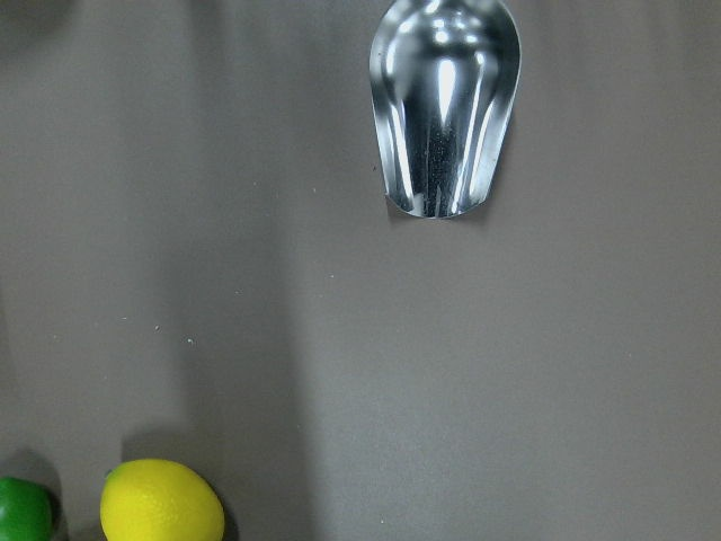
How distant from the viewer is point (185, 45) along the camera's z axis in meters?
0.38

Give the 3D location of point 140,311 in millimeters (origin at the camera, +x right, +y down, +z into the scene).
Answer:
(-163, 31, 383)

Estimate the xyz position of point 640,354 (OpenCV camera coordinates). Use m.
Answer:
(0.197, 0.061, 0.369)

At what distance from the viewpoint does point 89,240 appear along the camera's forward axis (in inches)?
15.08

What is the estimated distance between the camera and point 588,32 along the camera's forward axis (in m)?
0.36

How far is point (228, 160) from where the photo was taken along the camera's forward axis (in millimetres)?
376

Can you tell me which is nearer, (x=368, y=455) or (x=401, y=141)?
(x=401, y=141)

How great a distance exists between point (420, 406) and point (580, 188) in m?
0.19

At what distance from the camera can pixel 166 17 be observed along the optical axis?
375 mm

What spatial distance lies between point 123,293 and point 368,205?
192mm

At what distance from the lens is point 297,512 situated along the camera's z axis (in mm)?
383

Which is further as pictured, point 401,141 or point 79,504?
point 79,504

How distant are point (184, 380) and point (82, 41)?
259 millimetres

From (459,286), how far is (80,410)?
0.967 feet

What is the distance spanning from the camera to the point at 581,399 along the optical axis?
371mm

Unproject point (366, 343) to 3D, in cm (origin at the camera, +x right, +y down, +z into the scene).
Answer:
(0.3, 5.4, 37.7)

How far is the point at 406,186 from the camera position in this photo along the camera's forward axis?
361mm

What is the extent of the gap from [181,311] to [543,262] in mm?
263

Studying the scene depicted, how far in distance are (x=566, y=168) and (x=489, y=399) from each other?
172mm

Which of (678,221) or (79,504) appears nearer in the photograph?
(678,221)

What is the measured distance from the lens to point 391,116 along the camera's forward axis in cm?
35.4
